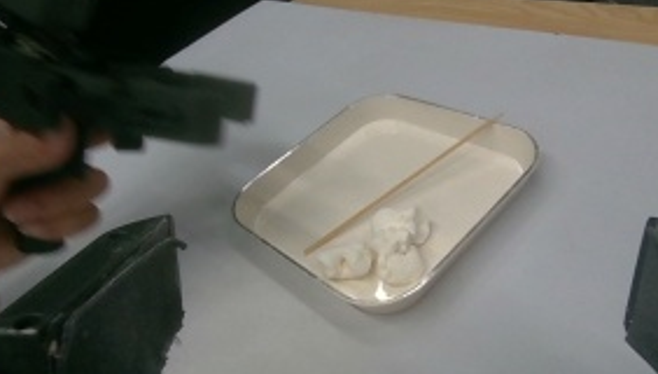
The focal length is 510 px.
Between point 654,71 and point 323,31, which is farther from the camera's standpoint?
point 323,31

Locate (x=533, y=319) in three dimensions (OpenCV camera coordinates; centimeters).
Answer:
(9.4, 6.0, 22.6)

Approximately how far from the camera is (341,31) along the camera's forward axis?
1.736ft

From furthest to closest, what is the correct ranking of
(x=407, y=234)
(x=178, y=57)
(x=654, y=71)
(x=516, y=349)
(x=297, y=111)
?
(x=178, y=57) → (x=297, y=111) → (x=654, y=71) → (x=407, y=234) → (x=516, y=349)

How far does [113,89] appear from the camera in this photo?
23.9 centimetres

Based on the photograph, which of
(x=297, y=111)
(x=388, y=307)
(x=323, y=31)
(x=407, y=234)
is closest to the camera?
(x=388, y=307)

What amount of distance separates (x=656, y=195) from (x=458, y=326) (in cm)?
12.8

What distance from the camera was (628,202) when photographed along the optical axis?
25.9 centimetres

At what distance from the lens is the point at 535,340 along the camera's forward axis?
21.8 centimetres

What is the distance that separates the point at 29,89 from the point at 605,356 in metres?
0.276

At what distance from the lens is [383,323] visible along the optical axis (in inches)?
9.76

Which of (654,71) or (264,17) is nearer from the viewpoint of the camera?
(654,71)

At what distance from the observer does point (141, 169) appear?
43.4cm

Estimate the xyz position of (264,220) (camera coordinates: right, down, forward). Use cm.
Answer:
(-4.1, 2.2, 33.2)

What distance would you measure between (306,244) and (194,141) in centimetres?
9.0

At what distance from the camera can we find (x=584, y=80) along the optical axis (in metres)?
0.349

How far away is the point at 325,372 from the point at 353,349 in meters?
0.017

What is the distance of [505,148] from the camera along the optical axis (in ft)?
1.013

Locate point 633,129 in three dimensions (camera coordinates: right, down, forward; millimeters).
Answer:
(183, -35, 298)

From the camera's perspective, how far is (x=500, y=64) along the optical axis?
1.298 feet

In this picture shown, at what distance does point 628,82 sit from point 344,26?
29.3 cm

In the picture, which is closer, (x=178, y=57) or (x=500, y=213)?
(x=500, y=213)
